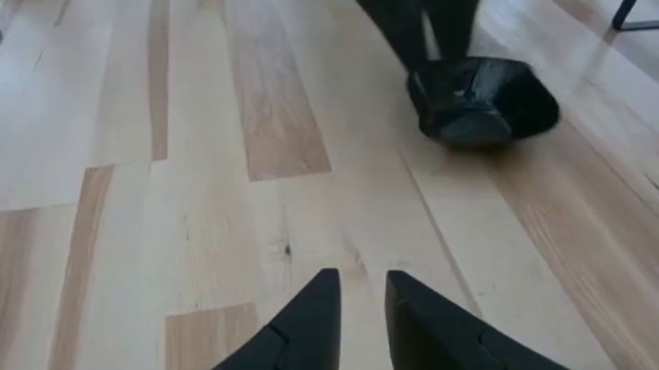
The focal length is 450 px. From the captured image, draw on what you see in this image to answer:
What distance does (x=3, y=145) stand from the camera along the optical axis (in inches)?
9.96

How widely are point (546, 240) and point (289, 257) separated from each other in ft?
0.424

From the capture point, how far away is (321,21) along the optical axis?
1.245 ft

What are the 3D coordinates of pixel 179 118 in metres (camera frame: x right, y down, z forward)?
(-0.094, -0.041, 0.278)

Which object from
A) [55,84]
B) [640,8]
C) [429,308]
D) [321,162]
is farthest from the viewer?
[640,8]

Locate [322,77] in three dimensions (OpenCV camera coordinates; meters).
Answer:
(-0.005, -0.075, 0.319)

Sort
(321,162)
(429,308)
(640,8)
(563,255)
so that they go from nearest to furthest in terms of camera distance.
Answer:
(429,308) < (563,255) < (321,162) < (640,8)

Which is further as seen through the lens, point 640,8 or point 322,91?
point 640,8

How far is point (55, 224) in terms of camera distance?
21.4 centimetres

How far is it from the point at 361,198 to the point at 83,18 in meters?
0.289

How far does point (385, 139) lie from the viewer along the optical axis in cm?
27.4

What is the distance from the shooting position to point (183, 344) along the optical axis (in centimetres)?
17.5

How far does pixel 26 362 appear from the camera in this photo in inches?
6.52

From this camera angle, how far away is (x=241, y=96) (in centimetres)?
29.8

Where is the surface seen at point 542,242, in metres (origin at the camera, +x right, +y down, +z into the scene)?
(0.107, 0.029, 0.223)

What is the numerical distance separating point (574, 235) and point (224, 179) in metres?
0.185

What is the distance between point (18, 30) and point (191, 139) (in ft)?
0.658

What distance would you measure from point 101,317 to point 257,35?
25.1cm

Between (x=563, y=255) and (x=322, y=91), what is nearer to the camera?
(x=563, y=255)

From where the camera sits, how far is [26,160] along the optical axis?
0.804ft

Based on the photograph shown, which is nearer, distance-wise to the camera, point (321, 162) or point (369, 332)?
point (369, 332)

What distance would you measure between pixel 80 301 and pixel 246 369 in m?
0.161

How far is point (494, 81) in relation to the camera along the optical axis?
0.886ft
